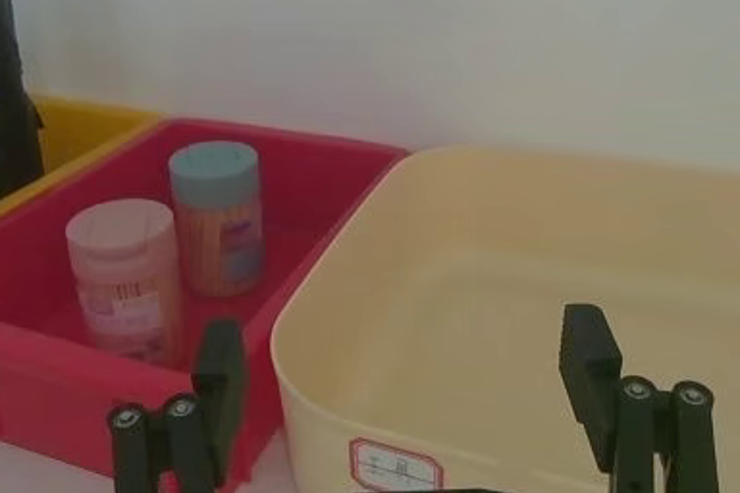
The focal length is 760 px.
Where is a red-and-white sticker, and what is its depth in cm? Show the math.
Pixel: (380, 467)
Opposite edges: (352, 460), (441, 484)
Span in pixels = sqrt((441 - 352)^2 + (484 - 460)^2) = 92 px
Actual span ≈ 3.1 cm
Distance from the camera = focal length * actual span / span in pixels = 760 * 3.1 / 92 = 25.6 cm
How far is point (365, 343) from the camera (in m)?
0.388
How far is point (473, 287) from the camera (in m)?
0.446
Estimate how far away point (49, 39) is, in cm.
53.9
